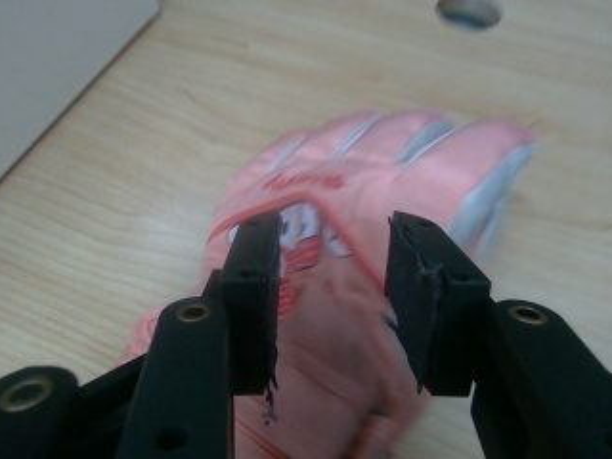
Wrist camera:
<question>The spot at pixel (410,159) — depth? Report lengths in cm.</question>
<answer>roughly 12.9 cm</answer>
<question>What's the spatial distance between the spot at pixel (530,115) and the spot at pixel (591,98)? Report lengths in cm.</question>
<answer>roughly 4.9 cm</answer>
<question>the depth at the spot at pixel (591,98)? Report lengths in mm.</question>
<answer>roughly 281 mm</answer>
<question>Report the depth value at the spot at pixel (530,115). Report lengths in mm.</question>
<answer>roughly 272 mm</answer>
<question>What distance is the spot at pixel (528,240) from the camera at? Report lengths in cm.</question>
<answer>roughly 22.5 cm</answer>
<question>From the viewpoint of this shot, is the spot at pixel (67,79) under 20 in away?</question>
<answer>yes</answer>
